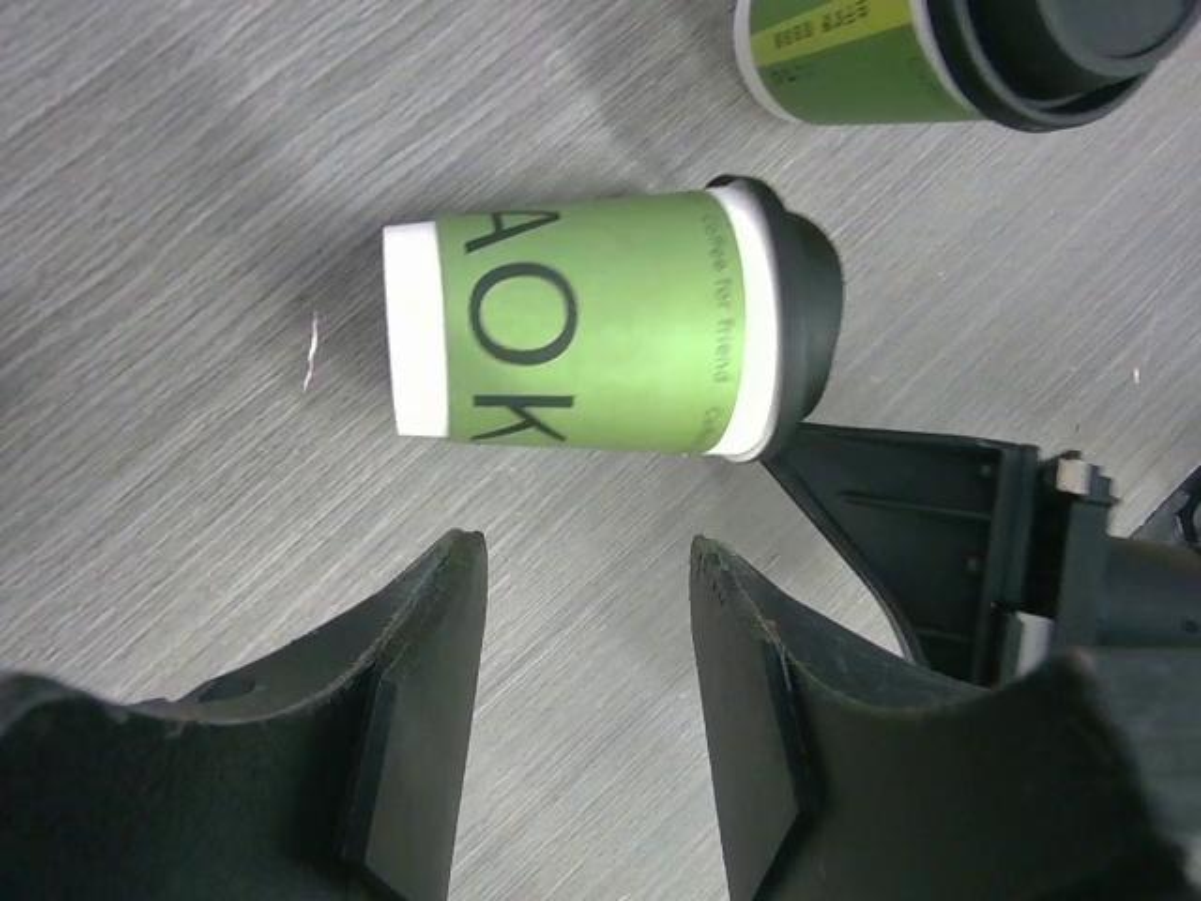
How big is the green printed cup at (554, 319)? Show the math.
Physical span ≈ 12.7 cm
Edge pixels: (387, 319), (839, 319)
Span in pixels = 839 - 387 = 452 px
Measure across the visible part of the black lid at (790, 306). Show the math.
Physical span ≈ 6.7 cm
Edge pixels: (769, 185), (810, 413)
Span in pixels = sqrt((810 - 769)^2 + (413 - 185)^2) = 232 px
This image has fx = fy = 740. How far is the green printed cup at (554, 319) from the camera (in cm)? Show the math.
Depth = focal length * physical span / span in pixels = 740 * 12.7 / 452 = 20.8 cm
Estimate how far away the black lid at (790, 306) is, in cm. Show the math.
Depth = focal length * physical span / span in pixels = 740 * 6.7 / 232 = 21.4 cm
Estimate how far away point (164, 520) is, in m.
0.233
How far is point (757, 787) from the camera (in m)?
0.090
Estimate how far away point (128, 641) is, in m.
0.239
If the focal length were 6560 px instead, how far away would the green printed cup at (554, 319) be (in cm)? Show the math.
Depth = focal length * physical span / span in pixels = 6560 * 12.7 / 452 = 184.3 cm
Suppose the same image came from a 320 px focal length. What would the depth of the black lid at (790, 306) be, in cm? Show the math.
Depth = focal length * physical span / span in pixels = 320 * 6.7 / 232 = 9.2 cm
